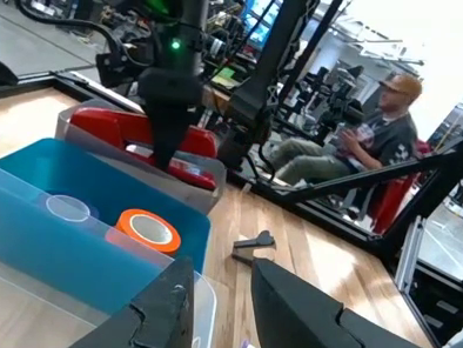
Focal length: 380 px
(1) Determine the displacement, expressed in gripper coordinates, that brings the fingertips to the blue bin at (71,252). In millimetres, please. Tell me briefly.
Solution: Shift 100 mm left, 69 mm down and 164 mm forward.
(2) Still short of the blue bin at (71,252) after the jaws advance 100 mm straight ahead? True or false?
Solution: True.
